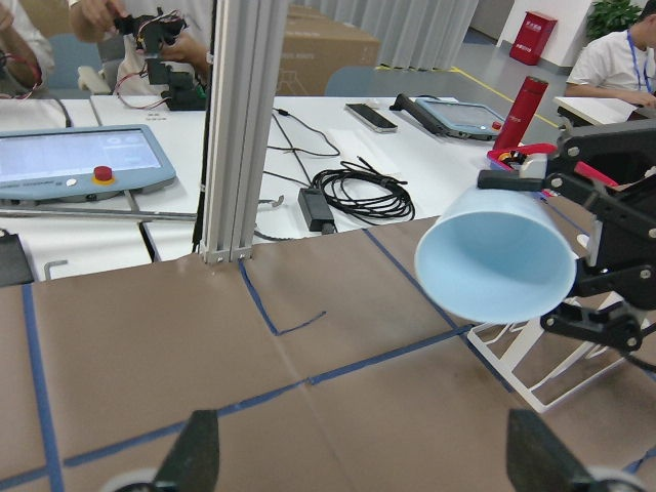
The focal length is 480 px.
From the jaws, how far left or right is the blue cup @ column 495, row 261? [millimetres] Answer: About 116 mm right, I think.
In the wrist-mounted camera's picture, how far above or below the tool's aim does the blue cup @ column 495, row 261 appear? [millimetres] Answer: A correction of 22 mm up.
